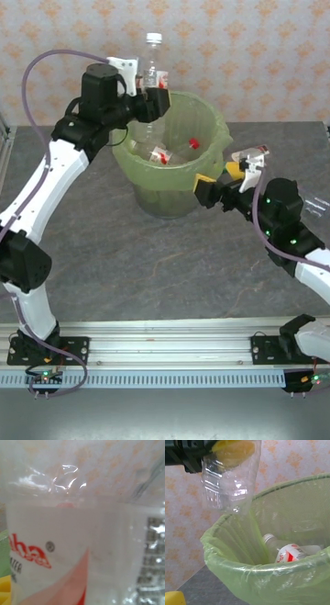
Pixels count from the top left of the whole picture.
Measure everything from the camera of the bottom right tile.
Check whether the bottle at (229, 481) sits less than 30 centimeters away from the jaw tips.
yes
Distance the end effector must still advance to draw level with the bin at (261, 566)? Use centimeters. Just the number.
6.7
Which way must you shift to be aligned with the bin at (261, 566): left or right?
left
